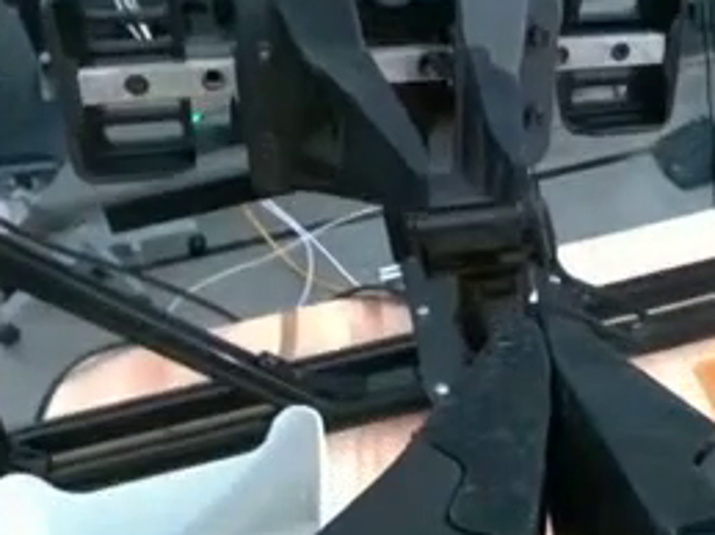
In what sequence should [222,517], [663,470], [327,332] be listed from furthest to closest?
[327,332], [222,517], [663,470]

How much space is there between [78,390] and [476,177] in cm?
60.6

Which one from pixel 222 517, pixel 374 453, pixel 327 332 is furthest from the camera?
pixel 327 332

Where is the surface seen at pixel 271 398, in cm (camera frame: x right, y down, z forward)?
(-5.4, 8.7, 61.7)

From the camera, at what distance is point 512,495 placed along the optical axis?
0.064 metres

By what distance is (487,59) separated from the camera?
22.3 cm

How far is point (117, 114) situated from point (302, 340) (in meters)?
0.505

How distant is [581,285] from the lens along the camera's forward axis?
0.672 meters

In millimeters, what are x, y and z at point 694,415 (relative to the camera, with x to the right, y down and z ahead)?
(30, 13, 77)

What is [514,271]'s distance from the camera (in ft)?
2.004

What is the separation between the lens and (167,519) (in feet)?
1.785

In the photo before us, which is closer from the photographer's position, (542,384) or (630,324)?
(542,384)

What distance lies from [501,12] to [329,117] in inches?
2.15

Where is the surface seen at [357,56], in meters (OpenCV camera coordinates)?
(0.001, -0.053, 0.222)

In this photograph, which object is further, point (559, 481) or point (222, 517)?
point (222, 517)

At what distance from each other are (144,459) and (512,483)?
0.602 meters

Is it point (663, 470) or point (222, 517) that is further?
point (222, 517)

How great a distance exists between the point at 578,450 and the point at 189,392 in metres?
0.621

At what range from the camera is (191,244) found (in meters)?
3.130

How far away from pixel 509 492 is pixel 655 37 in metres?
0.235

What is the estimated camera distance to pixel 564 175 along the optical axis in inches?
115.88

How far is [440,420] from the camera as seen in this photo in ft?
0.254

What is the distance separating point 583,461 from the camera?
0.080m
